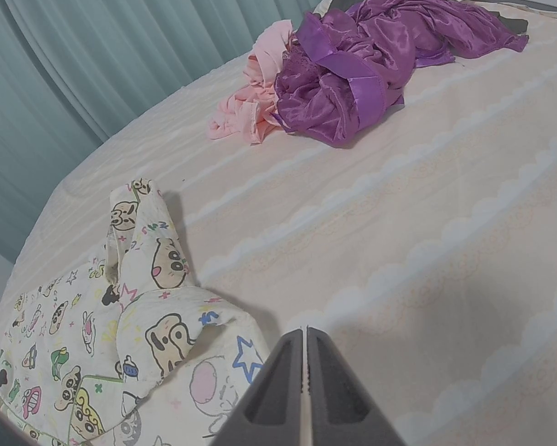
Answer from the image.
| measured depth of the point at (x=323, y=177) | 20.7 cm. |
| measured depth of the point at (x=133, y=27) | 88.7 cm. |
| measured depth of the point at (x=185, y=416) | 12.6 cm. |
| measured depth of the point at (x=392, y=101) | 21.1 cm. |
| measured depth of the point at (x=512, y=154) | 13.4 cm. |
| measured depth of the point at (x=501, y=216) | 11.7 cm. |
